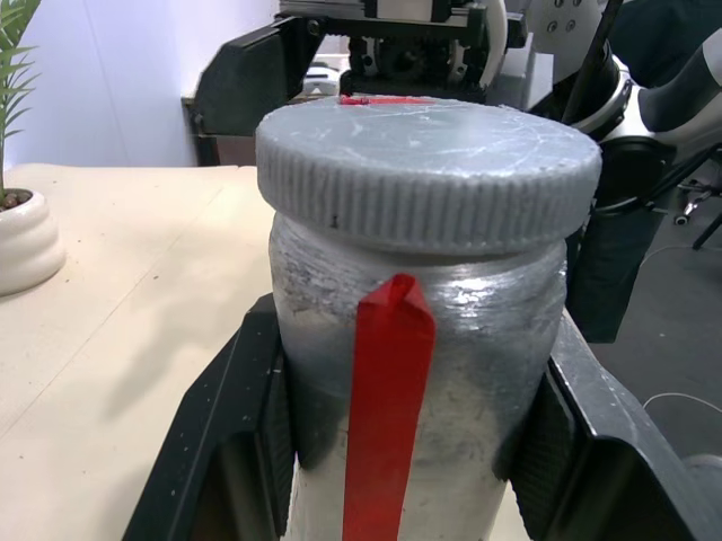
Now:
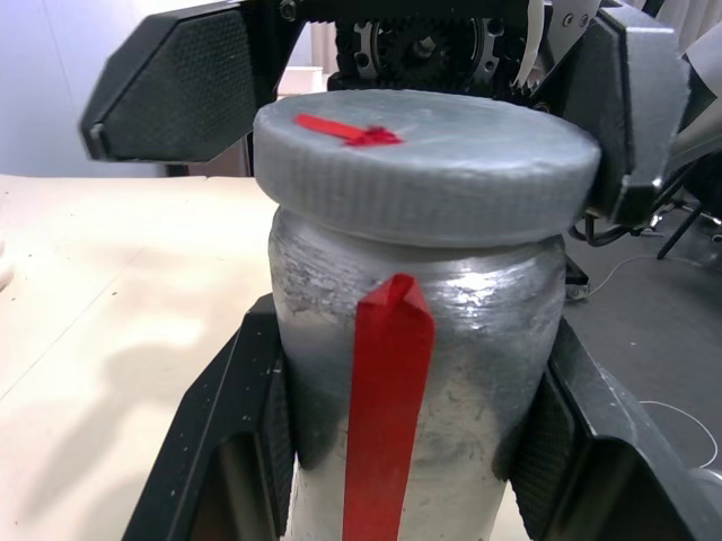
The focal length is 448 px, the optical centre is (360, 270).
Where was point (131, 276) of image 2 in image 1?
[170, 261]
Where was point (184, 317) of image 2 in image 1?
[220, 300]
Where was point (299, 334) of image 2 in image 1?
on the gripper
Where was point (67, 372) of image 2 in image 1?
[117, 348]
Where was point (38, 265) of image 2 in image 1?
[86, 250]
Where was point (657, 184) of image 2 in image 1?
moved
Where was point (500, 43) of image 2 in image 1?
moved
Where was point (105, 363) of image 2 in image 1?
[150, 341]
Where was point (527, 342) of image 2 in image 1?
on the gripper
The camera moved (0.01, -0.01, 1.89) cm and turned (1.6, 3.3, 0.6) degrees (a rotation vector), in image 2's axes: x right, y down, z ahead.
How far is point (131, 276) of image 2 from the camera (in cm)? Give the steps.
In image 1: (170, 261)
Lens distortion: small
With the camera's turn undone = (170, 261) rotated by (-1.6, -3.3, -0.6) degrees = (139, 276)
Disparity in x = 139 - 131 = 8 px, too small to triangulate
Depth by eye ≈ 44.4 cm
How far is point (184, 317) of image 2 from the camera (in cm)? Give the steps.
In image 1: (220, 300)
Lens distortion: small
With the camera's turn undone = (220, 300) rotated by (-1.6, -3.3, -0.6) degrees = (191, 315)
Disparity in x = 191 - 184 = 7 px, too small to triangulate
Depth by eye ≈ 38.3 cm
